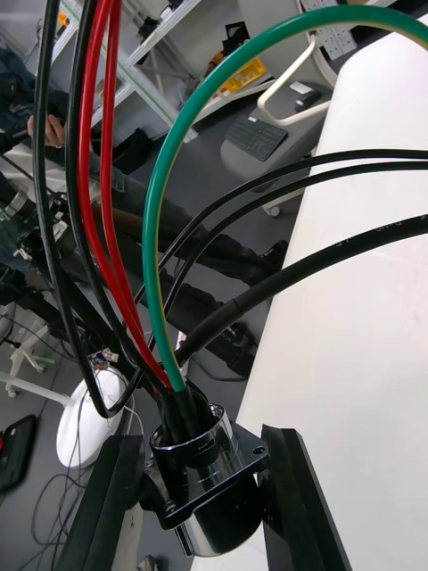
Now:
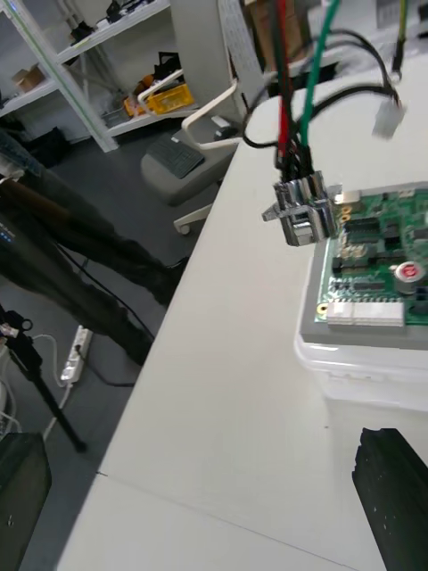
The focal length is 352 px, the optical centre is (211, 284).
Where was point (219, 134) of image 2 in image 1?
[301, 103]
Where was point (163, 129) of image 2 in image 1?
[239, 109]
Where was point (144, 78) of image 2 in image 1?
[214, 58]
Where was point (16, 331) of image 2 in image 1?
[116, 355]
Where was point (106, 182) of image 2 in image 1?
[190, 173]
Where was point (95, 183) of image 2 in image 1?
[180, 176]
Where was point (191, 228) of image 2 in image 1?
[281, 209]
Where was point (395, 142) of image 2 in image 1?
out of view
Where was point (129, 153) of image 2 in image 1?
[208, 141]
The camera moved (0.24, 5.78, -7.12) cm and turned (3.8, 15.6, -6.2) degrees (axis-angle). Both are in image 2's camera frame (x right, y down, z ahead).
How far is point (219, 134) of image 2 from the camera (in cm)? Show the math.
In image 1: (301, 103)
Lens distortion: small
With the camera's turn undone = (301, 103) rotated by (-3.8, -15.6, 6.2) degrees = (219, 143)
Shift in y = 143 - 134 = 9 px, too small to triangulate
Depth ~ 132.5 cm
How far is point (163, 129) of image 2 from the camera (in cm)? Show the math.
In image 1: (239, 109)
Lens distortion: small
With the camera's turn undone = (239, 109) rotated by (-3.8, -15.6, 6.2) degrees = (160, 135)
Shift in y = 135 - 129 = 6 px, too small to triangulate
Depth ~ 298.8 cm
